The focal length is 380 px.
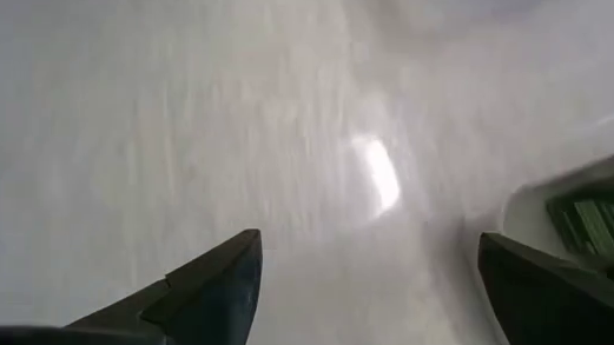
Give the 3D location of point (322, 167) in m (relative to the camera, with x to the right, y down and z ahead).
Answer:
(0.012, -0.003, 0.276)

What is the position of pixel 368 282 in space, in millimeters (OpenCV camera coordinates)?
(42, 75, 256)

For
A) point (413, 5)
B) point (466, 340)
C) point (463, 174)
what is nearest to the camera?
point (466, 340)

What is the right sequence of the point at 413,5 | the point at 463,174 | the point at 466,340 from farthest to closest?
the point at 413,5 → the point at 463,174 → the point at 466,340

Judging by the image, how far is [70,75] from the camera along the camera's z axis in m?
0.31

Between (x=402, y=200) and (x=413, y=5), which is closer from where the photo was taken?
(x=402, y=200)

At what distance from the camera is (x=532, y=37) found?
0.29 m

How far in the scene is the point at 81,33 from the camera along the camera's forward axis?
0.32m

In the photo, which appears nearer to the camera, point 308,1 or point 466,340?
point 466,340

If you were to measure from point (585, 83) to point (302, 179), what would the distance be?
0.23 metres

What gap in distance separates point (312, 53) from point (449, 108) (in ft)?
0.37

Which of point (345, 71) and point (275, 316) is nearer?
point (275, 316)

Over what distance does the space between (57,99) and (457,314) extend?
0.33 metres

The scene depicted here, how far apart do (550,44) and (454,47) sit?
0.252 ft

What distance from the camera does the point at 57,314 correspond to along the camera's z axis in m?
0.27

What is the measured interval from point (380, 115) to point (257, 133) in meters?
0.09

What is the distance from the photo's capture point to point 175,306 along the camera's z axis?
0.209 feet

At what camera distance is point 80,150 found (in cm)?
29.2

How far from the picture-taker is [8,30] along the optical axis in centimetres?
32.0

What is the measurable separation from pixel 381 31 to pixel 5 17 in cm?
30.0

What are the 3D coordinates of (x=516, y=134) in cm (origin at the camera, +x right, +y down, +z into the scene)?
(15.6, -2.8, 27.2)

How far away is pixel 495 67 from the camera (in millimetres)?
285

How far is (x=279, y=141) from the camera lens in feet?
0.93
